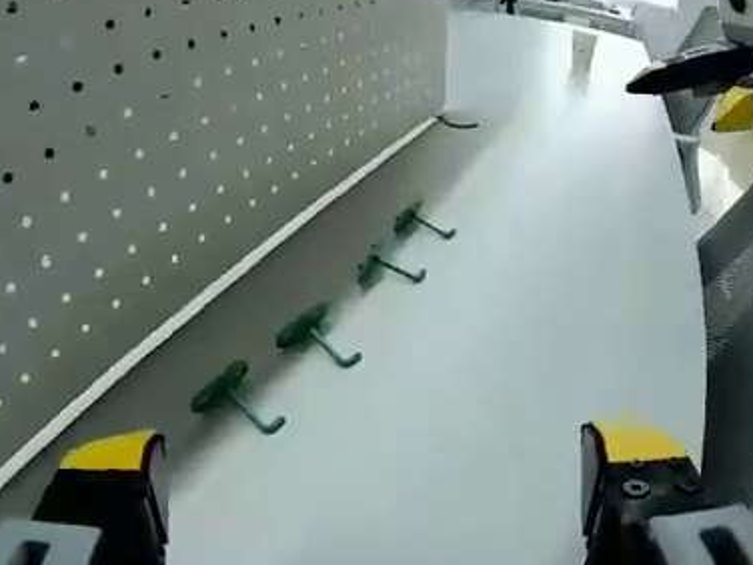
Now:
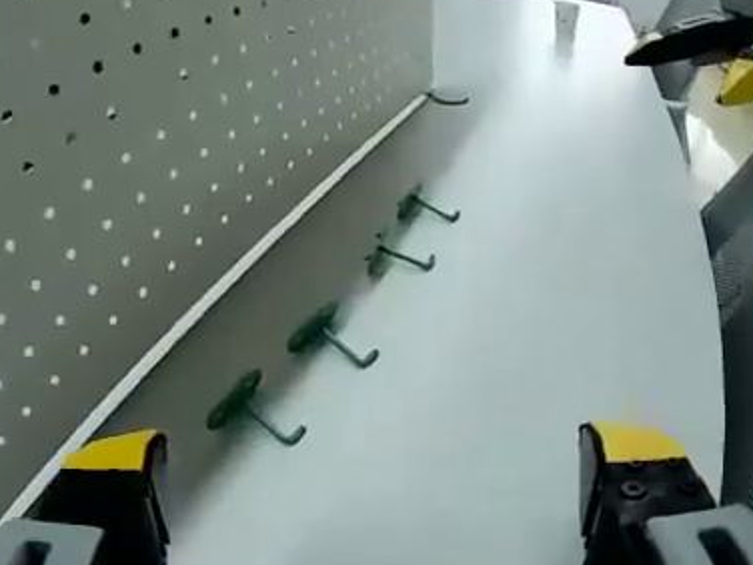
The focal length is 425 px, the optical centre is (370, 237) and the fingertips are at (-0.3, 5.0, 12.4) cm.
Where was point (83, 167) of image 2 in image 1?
[98, 160]
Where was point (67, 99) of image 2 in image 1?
[88, 96]
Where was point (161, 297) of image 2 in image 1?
[162, 287]
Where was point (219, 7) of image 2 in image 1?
[235, 21]
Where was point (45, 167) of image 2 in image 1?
[64, 155]
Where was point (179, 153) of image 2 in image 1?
[189, 154]
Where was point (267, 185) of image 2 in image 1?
[271, 192]
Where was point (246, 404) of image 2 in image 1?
[230, 392]
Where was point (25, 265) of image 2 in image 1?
[38, 242]
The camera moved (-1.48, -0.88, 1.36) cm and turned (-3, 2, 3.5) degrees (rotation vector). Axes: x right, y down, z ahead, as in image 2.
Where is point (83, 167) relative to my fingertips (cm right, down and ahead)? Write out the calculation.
In image 1: (98, 160)
Lens distortion: too large to triangulate
Estimated depth ≈ 17.1 cm
Right of the camera ≈ -14.0 cm
Down from the camera ≈ -3.4 cm
Offset = (right, down, depth) − fingertips = (-14.0, -3.4, 17.1) − (-0.3, 5.0, 12.4) = (-13.7, -8.4, 4.7) cm
Between the fingers? no
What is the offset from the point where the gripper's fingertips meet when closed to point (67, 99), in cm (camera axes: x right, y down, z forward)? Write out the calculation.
In image 1: (88, 96)
Lens distortion: too large to triangulate
Estimated depth ≈ 15.2 cm
Right of the camera ≈ -14.0 cm
Down from the camera ≈ -6.4 cm
Offset = (right, down, depth) − fingertips = (-14.0, -6.4, 15.2) − (-0.3, 5.0, 12.4) = (-13.7, -11.4, 2.8) cm
Between the fingers? no
